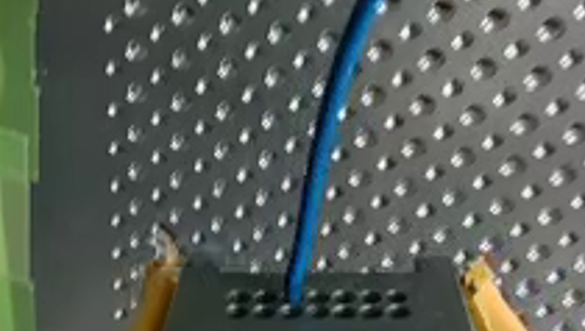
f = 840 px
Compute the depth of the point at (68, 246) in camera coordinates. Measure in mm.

413 mm

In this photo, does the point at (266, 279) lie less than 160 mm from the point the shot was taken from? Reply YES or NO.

YES

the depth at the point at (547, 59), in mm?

313 mm

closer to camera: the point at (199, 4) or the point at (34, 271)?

The point at (199, 4)

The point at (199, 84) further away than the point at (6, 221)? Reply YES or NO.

NO

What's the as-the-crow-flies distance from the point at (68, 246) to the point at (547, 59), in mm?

242 mm

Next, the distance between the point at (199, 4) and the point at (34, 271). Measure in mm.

178 mm

